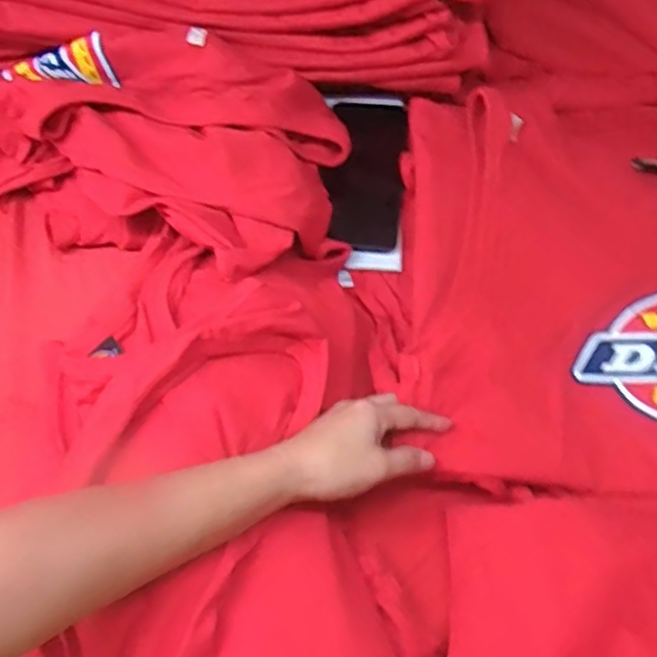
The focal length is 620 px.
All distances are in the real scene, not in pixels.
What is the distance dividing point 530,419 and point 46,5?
21.73 inches

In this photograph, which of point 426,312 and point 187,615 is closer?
point 187,615

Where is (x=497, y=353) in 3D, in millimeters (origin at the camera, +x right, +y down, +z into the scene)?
(139, 21, 527)

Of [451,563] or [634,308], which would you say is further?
[634,308]

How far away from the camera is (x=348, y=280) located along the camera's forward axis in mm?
594

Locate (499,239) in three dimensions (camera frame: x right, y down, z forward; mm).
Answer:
(152, -79, 576)

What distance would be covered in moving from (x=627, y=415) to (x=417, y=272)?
0.21 m

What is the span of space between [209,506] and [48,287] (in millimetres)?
296

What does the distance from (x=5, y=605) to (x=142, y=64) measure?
473 mm

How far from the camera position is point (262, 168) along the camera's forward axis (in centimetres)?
52.9

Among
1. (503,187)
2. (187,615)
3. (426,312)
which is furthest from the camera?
(503,187)

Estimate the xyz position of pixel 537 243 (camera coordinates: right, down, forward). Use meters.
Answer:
(0.188, -0.076, 0.584)

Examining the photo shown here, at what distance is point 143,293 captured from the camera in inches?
19.20

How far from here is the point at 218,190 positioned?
522mm

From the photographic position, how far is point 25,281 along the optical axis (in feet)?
1.80

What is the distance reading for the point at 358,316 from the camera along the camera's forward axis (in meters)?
0.56

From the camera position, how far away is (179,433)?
16.93 inches

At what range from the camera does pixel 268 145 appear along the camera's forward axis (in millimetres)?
543

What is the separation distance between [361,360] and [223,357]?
0.399 ft

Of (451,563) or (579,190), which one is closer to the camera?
(451,563)

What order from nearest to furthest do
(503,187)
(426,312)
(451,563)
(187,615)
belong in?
(187,615) < (451,563) < (426,312) < (503,187)

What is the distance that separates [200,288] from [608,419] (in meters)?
0.36

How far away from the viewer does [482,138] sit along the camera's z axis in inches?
24.03
